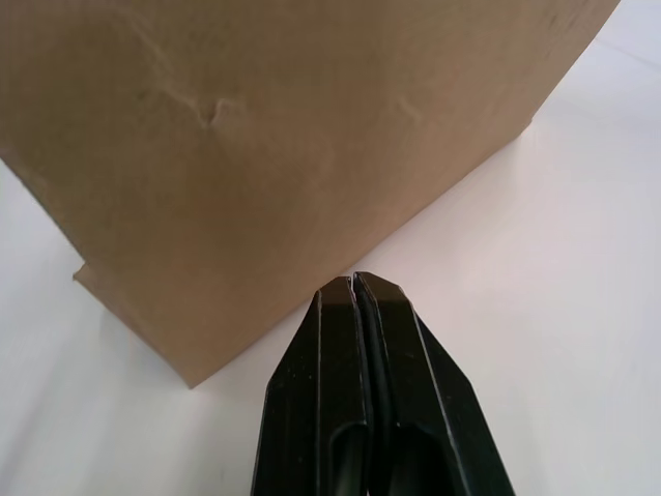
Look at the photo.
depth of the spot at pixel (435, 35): 8 centimeters
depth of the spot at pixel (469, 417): 6 centimeters
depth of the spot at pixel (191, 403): 13 centimeters
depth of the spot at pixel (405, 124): 10 centimeters
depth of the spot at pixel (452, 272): 17 centimeters
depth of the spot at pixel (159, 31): 5 centimeters
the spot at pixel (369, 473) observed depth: 6 centimeters
